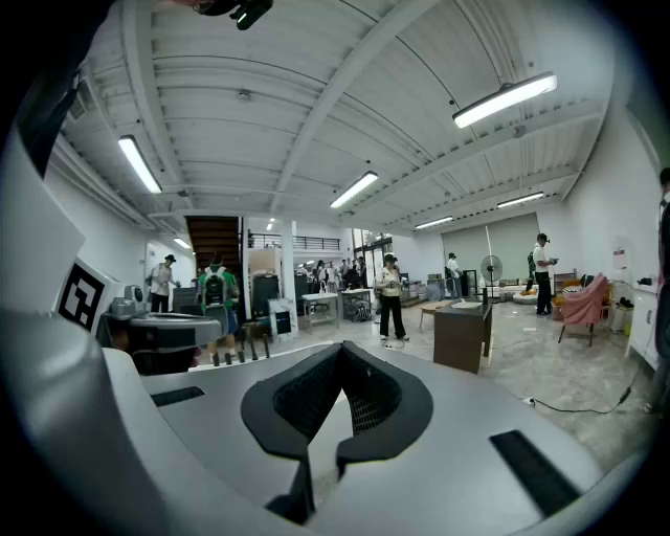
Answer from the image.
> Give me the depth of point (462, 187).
About 9.1 feet.
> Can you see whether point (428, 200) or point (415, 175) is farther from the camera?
Point (428, 200).
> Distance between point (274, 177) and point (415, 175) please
About 7.9 feet.
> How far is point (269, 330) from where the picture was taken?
About 10.1 feet.
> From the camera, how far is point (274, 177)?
About 7.7 feet.
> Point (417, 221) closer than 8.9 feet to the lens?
No.
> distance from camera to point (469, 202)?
About 10.1 feet.
